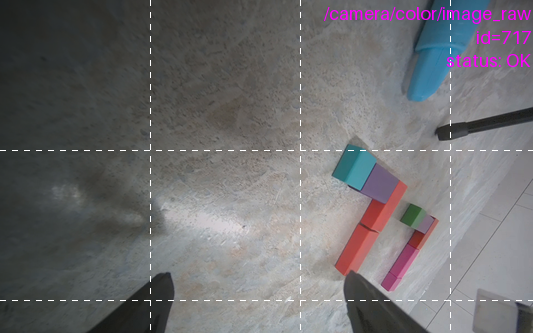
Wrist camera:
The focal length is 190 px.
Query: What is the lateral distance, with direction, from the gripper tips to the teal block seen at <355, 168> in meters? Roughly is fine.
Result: right 0.08
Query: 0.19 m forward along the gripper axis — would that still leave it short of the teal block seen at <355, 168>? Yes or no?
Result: no
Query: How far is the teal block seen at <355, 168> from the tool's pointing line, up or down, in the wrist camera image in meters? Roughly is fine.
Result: up 0.02
